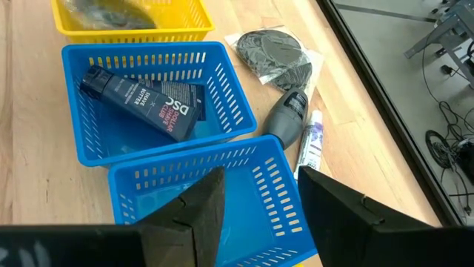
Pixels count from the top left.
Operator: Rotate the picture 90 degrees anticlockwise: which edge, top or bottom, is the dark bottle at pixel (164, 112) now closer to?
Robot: Bottom
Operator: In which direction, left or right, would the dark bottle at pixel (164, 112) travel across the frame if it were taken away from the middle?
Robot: Left
